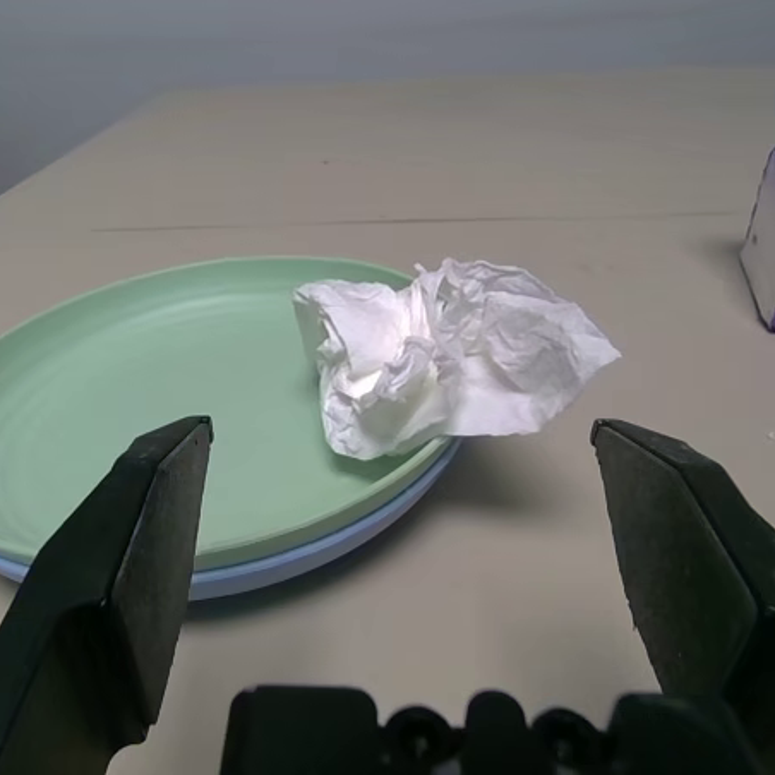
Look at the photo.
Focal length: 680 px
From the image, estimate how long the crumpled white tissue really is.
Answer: Around 7.6 cm, longest side.
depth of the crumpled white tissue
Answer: The depth is 16.9 cm.
